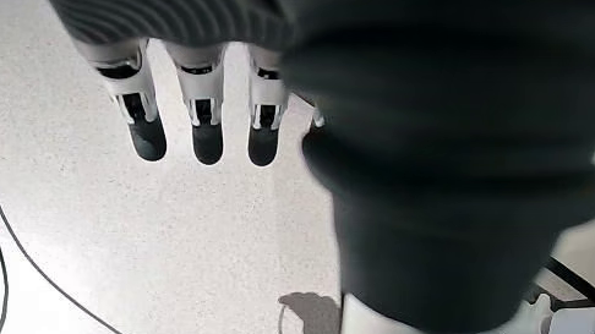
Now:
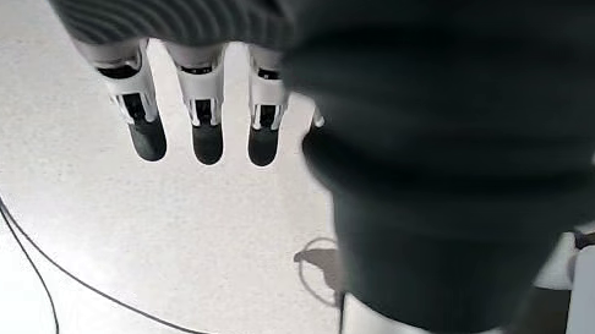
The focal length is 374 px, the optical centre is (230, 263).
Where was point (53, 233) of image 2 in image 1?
[45, 225]
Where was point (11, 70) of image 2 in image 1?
[34, 67]
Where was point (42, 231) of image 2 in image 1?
[34, 222]
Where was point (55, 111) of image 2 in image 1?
[69, 112]
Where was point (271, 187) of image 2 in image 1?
[265, 209]
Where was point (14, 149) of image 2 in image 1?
[22, 140]
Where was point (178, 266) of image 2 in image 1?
[164, 275]
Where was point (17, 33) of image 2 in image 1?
[46, 36]
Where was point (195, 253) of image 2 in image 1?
[183, 266]
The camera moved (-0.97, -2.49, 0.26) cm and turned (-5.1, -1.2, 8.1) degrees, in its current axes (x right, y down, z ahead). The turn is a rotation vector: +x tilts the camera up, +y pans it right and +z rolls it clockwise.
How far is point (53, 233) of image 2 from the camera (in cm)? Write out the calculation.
Same point in image 1: (45, 225)
Lens distortion: small
Corrected for the turn = (45, 225) rotated by (5.1, 1.2, -8.1) degrees = (47, 218)
Parallax in y = 218 - 233 = -15 px
Pixels from centre = 218 - 263 = -45 px
Depth = (focal length * move down - pixels from centre * move ahead) / parallax = (374 * (-2.49) - (-45) * 0.26) / (-15) = (-931.26 - (-11.7)) / (-15) = -919.56 / (-15) = 61.3 cm
